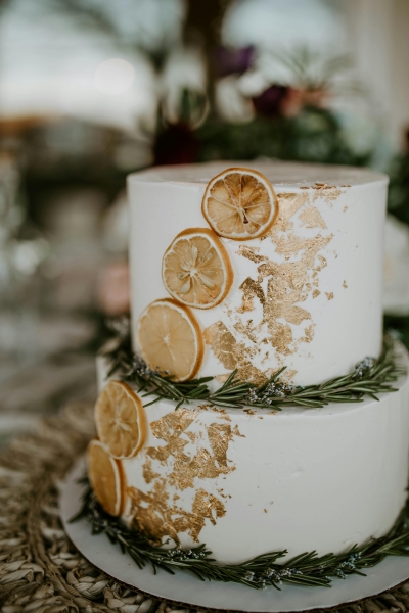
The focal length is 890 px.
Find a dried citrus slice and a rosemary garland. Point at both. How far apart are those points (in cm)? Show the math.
Dried citrus slice: pixel (171, 339), depth ≈ 54.5 cm
Rosemary garland: pixel (251, 392), depth ≈ 53.0 cm
Gap across the image ≈ 5.7 cm
Depth gap = 54.5 − 53.0 = 1.5 cm
Straight-line distance = √(gap across the image² + depth gap²) = √(5.7² + 1.5²) = 5.9 cm
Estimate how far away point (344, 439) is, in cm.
53.7
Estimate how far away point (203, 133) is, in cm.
73.6
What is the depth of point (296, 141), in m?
0.75
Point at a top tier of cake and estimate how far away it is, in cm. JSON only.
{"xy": [275, 270], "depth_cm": 52.3}
